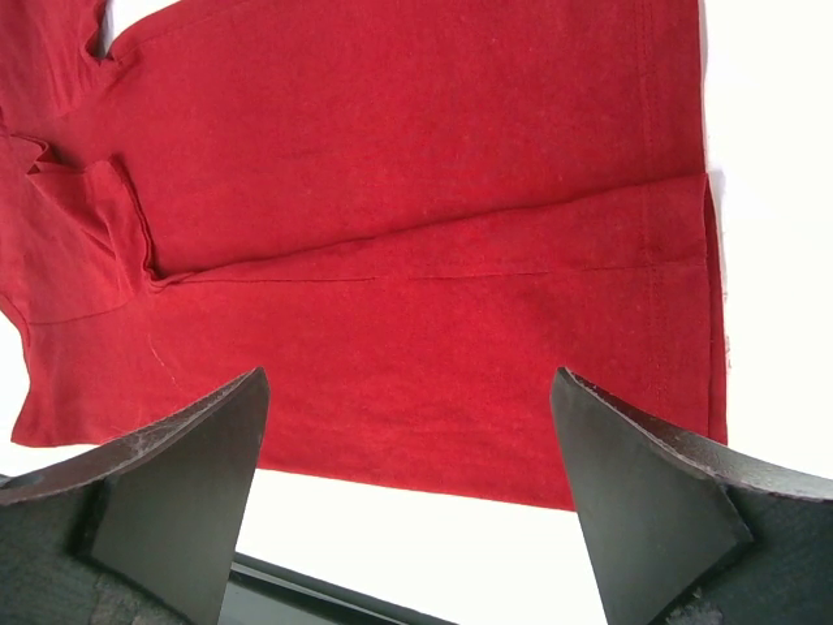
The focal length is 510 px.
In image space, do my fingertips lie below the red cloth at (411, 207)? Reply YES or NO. YES
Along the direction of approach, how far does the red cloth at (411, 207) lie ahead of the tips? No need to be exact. 0.15 m
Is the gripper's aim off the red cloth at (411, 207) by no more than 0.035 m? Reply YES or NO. NO
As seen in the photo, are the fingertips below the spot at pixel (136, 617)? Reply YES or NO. NO
